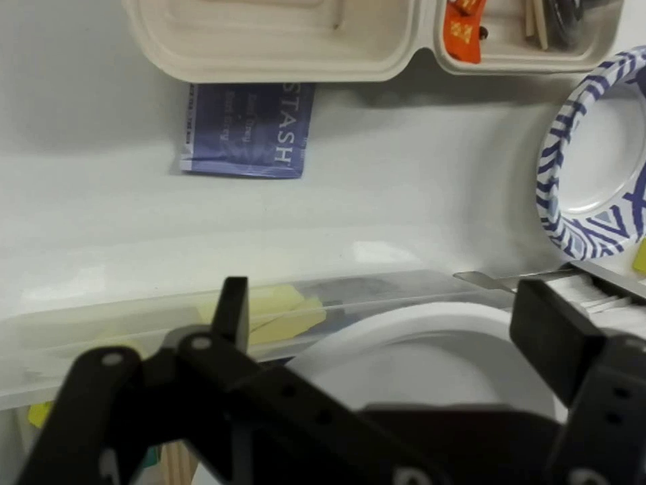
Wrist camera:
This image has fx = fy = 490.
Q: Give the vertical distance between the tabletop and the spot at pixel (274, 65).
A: 5.3 centimetres.
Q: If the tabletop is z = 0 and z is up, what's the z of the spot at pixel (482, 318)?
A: 12.4 centimetres.
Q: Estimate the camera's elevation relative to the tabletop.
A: 28.8 centimetres.
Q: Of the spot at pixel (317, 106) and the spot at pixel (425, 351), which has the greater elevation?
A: The spot at pixel (425, 351).
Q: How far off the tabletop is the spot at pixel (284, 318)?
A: 3.4 centimetres.
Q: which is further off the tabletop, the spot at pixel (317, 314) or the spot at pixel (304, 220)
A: The spot at pixel (317, 314).
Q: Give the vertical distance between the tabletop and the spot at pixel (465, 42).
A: 2.9 centimetres.
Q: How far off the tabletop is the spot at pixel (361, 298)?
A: 2.5 centimetres.
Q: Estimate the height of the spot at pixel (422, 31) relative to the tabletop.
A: 3.7 centimetres.
